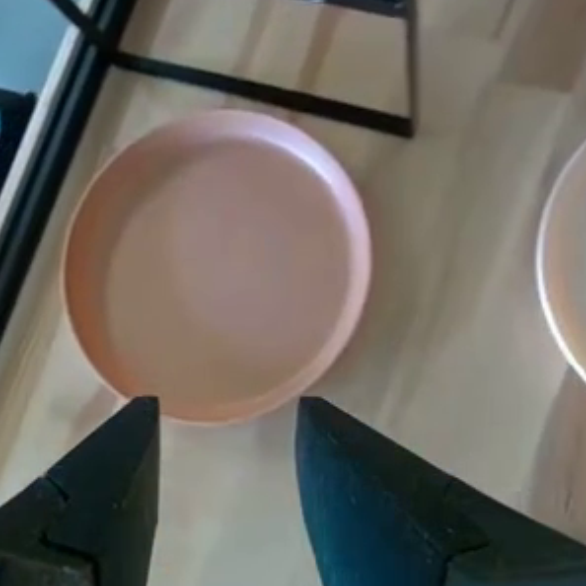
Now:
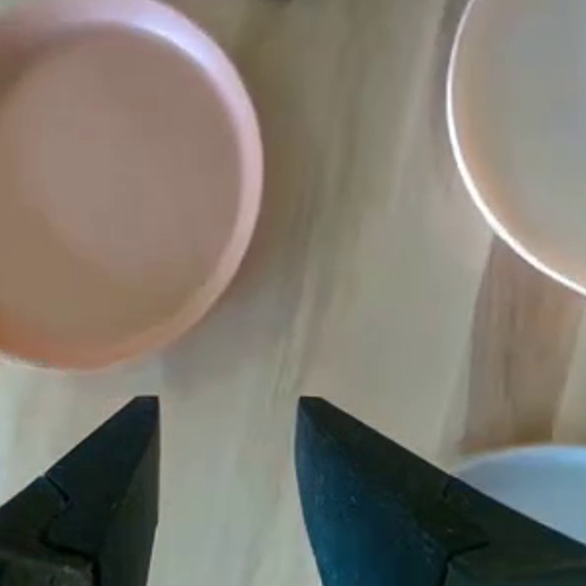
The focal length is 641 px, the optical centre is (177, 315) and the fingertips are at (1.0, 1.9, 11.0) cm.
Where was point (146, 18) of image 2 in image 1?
[287, 140]
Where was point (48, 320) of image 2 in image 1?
[164, 373]
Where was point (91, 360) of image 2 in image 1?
[194, 414]
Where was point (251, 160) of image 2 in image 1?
[359, 265]
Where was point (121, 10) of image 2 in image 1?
[267, 131]
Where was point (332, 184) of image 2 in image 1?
[427, 296]
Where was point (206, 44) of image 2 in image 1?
[333, 167]
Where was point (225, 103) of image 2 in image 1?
[343, 215]
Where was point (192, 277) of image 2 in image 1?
[296, 356]
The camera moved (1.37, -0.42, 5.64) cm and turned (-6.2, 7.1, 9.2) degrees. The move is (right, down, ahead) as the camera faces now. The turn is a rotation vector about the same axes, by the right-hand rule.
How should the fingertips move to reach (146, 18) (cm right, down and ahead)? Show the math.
In image 1: (287, 140)
Lens distortion: small
Corrected for the turn = (287, 140) rotated by (6.2, -7.1, -9.2) degrees = (174, 56)
Parallax in y = 56 − 18 = 38 px
Pixels from centre = 56 − 315 = -259 px
Depth = (focal length × move down − pixels from centre × move ahead) ÷ parallax = (641 × (-0.42) − (-259) × 5.64) ÷ 38 = (-269.22 − (-1460.76)) ÷ 38 = 1191.54 ÷ 38 = 31.4 cm
Right of the camera = (x − centre x) × depth ÷ focal length = (146 − 177) × 31.4 ÷ 641 = -1.5 cm
Down from the camera = (y − centre y) × depth ÷ focal length = (18 − 315) × 31.4 ÷ 641 = -14.5 cm
Offset = (right, down, depth) − fingertips = (-1.5, -14.5, 31.4) − (1.0, 1.9, 11.0) = (-2.5, -16.4, 20.4) cm
Between the fingers? no
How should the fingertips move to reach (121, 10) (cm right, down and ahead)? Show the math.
In image 1: (267, 131)
Lens distortion: small
Corrected for the turn = (267, 131) rotated by (6.2, -7.1, -9.2) degrees = (152, 49)
Parallax in y = 49 − 10 = 39 px
Pixels from centre = 49 − 315 = -266 px
Depth = (focal length × move down − pixels from centre × move ahead) ÷ parallax = (641 × (-0.42) − (-266) × 5.64) ÷ 39 = (-269.22 − (-1500.24)) ÷ 39 = 1231.02 ÷ 39 = 31.6 cm
Right of the camera = (x − centre x) × depth ÷ focal length = (121 − 177) × 31.6 ÷ 641 = -2.8 cm
Down from the camera = (y − centre y) × depth ÷ focal length = (10 − 315) × 31.6 ÷ 641 = -15.0 cm
Offset = (right, down, depth) − fingertips = (-2.8, -15.0, 31.6) − (1.0, 1.9, 11.0) = (-3.8, -16.9, 20.6) cm
Between the fingers? no
